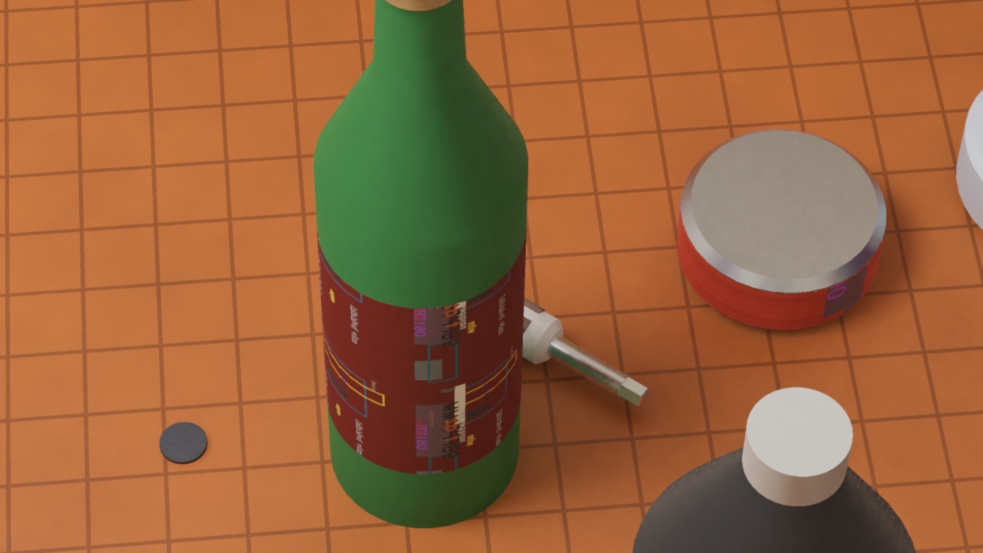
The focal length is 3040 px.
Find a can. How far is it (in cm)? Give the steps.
Position in the image: (780, 230)
Edges: (680, 210), (881, 249)
Size in pixels = √((881 − 680)² + (249 − 210)²) = 205 px
True size ≈ 8.4 cm
Depth = focal length × true size ÷ size in pixels = 3040 × 8.4 ÷ 205 = 124.6 cm
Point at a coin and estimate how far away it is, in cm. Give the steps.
Position in the image: (183, 442)
Edges: (159, 443), (206, 443)
Size in pixels = 206 − 159 = 47 px
True size ≈ 1.9 cm
Depth = focal length × true size ÷ size in pixels = 3040 × 1.9 ÷ 47 = 122.9 cm
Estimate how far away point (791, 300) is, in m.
1.236
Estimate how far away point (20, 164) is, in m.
1.305
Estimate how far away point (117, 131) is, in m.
1.316
